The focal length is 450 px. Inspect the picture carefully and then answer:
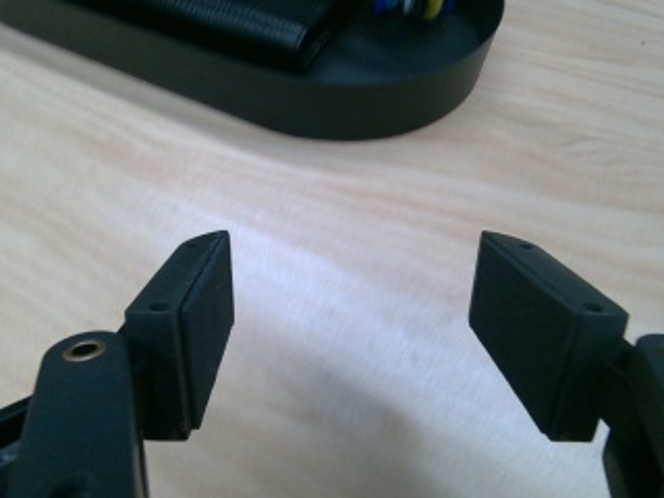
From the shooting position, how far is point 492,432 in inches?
5.14

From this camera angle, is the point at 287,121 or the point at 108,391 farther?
the point at 287,121

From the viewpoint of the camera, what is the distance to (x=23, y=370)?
0.132 m

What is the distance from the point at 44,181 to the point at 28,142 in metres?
0.025

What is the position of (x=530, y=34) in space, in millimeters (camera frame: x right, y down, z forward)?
(107, -116, 245)

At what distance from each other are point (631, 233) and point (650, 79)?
10.6 centimetres

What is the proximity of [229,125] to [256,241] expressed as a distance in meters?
0.062

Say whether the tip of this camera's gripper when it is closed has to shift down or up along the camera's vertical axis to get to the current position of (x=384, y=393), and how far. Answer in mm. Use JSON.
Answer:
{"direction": "down", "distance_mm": 37}

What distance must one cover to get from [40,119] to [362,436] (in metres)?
0.183

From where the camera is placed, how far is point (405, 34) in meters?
0.234

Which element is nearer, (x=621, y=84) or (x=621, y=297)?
(x=621, y=297)

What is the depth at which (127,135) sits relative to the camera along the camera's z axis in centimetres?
18.6

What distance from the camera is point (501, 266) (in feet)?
0.302

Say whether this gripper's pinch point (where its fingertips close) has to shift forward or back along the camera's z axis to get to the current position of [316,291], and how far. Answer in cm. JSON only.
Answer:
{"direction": "forward", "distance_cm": 4.0}

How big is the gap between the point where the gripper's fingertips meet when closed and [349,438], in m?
0.050

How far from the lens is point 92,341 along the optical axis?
6.6 centimetres

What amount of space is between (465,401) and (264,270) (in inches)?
3.00

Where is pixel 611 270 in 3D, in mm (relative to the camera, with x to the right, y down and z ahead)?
(100, 8, 164)

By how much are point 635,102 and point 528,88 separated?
0.051 meters

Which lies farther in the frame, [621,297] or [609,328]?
[621,297]

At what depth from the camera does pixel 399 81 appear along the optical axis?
168mm

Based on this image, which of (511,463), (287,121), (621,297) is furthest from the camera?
(287,121)

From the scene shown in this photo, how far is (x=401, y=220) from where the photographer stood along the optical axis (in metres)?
0.171

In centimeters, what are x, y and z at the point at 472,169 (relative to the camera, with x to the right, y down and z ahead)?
(5.8, -3.3, 18.8)

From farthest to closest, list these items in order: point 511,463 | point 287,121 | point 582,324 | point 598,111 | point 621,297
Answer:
1. point 598,111
2. point 287,121
3. point 621,297
4. point 511,463
5. point 582,324

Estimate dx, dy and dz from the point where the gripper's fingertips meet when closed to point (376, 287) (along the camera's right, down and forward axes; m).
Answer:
(0.010, 0.007, 0.042)

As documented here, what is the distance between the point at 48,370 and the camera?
0.195ft
